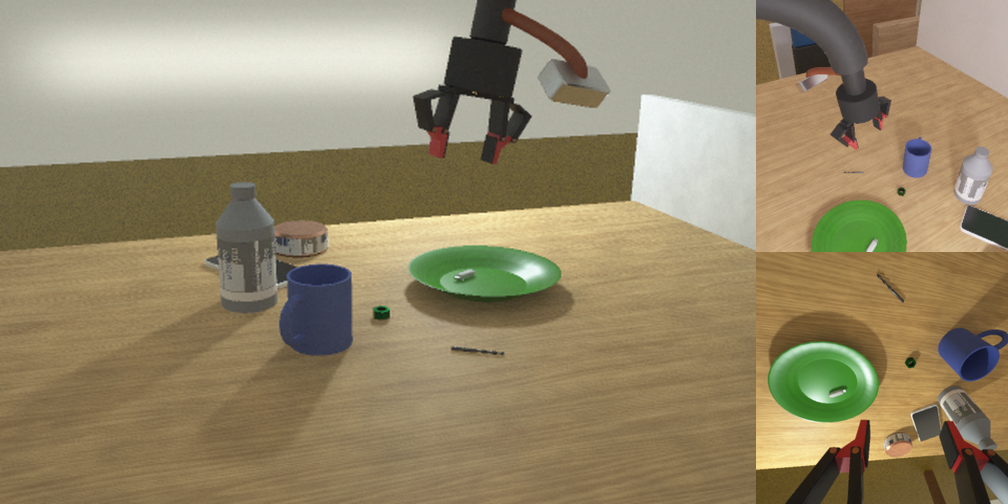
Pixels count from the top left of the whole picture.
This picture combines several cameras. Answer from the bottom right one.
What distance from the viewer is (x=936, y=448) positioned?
0.591 metres

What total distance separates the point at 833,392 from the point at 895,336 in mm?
171

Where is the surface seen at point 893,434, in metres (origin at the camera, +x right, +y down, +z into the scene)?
(0.034, 0.169, 0.476)

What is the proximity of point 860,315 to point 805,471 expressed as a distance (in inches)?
81.34

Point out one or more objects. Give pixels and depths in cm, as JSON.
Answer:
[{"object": "can", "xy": [898, 444], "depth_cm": 45.9}, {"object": "bottle", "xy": [966, 417], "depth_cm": 33.2}, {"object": "plate", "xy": [821, 376], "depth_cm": 31.6}, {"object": "nut", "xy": [909, 361], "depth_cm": 32.2}, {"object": "plug", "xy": [837, 393], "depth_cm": 33.7}, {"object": "mug", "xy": [966, 344], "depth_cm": 26.2}]

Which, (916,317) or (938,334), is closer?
(916,317)

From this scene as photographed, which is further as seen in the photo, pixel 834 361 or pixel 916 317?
pixel 834 361

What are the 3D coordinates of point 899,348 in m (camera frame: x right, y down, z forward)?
(0.035, -0.057, 0.313)

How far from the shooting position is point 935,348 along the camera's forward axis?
328mm

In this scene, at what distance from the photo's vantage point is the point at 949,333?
0.306 metres

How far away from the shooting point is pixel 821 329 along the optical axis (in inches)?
10.47

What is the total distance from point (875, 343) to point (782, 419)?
10.96 inches

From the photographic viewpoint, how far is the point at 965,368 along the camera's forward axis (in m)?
0.315

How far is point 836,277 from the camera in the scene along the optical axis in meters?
0.227

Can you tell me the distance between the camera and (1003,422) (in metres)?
0.564

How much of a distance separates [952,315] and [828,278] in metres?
0.215

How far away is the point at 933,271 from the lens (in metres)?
0.243
